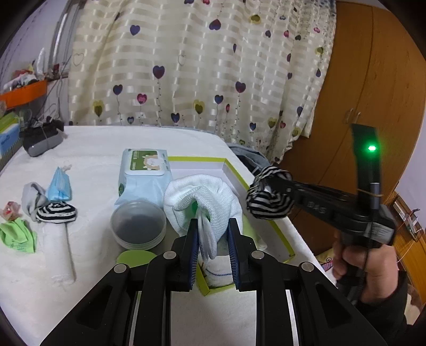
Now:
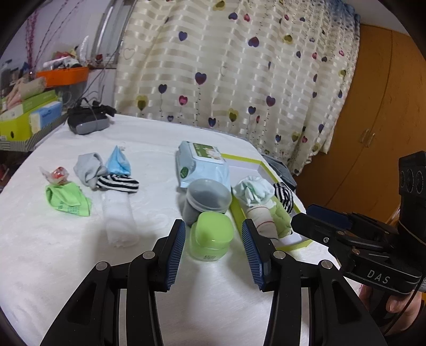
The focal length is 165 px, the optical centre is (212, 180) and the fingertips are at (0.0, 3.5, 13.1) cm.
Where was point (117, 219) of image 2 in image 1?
[53, 256]
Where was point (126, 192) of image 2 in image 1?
[61, 224]
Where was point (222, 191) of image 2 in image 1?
[151, 215]
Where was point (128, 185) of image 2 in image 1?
[62, 215]
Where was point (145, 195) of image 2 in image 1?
[85, 222]
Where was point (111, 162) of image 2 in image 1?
[51, 189]
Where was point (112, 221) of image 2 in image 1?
[49, 258]
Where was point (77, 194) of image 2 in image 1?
[24, 230]
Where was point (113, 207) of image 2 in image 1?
[50, 243]
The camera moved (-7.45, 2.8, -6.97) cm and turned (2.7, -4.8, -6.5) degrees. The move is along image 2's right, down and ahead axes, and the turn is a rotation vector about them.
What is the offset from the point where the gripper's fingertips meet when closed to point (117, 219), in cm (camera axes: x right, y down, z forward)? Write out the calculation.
Same point in image 1: (53, 256)
Lens distortion: too large to triangulate
Estimated depth ≈ 20.5 cm
Right of the camera ≈ -13.8 cm
Down from the camera ≈ 5.5 cm
Offset = (right, down, depth) - fingertips = (-13.8, 5.5, 20.5) - (0.0, 3.5, 13.1) = (-13.8, 2.0, 7.4) cm
Between the fingers? no
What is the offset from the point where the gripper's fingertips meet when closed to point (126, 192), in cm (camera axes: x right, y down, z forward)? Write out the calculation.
Same point in image 1: (61, 224)
Lens distortion: too large to triangulate
Estimated depth ≈ 24.7 cm
Right of the camera ≈ -14.5 cm
Down from the camera ≈ 2.0 cm
Offset = (right, down, depth) - fingertips = (-14.5, 2.0, 24.7) - (0.0, 3.5, 13.1) = (-14.5, -1.5, 11.6) cm
Between the fingers? no
